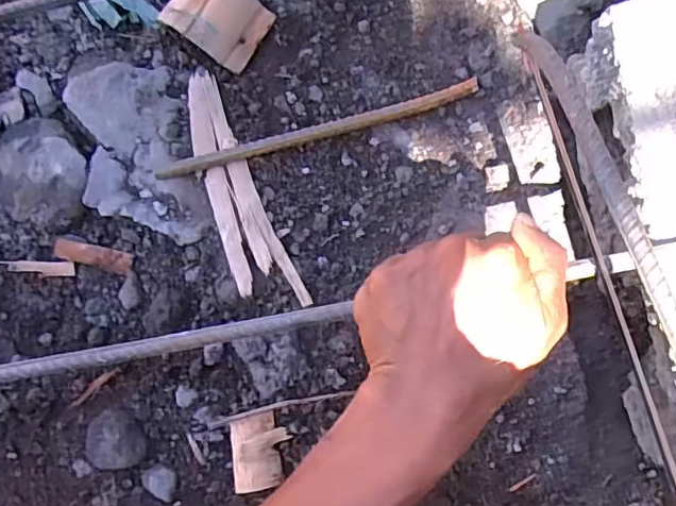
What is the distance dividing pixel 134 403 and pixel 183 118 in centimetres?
21.7

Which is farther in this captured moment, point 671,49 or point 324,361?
point 324,361

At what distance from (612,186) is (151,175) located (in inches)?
13.26

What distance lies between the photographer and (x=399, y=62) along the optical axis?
476 mm

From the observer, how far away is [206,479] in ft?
1.523

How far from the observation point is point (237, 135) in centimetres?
48.1

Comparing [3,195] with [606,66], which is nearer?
[606,66]

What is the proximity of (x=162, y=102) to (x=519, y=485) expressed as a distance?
391mm

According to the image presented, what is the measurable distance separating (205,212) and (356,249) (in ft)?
0.386

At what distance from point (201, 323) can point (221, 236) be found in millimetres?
68

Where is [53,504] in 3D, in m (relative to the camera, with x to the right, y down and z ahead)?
(-0.206, 0.183, 0.463)

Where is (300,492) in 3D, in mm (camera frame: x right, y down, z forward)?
(-16, 104, 271)

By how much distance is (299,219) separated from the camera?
1.553ft

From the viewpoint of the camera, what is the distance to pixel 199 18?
46.8 cm

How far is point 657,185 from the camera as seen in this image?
0.339 m

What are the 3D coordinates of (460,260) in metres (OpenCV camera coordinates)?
(0.062, 0.004, 0.310)

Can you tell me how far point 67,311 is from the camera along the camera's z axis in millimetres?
479

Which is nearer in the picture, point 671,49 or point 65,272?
point 671,49

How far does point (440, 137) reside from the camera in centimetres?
46.7

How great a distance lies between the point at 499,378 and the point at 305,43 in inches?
12.00

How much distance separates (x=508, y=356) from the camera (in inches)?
11.98
